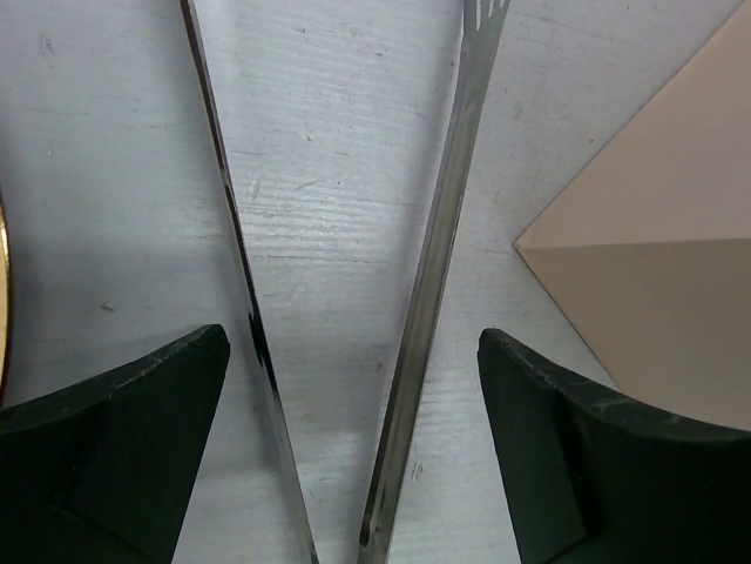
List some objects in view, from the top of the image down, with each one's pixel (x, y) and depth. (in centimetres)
- metal fork: [484, 20], 17.9 cm
- cardboard box: [647, 252], 13.3 cm

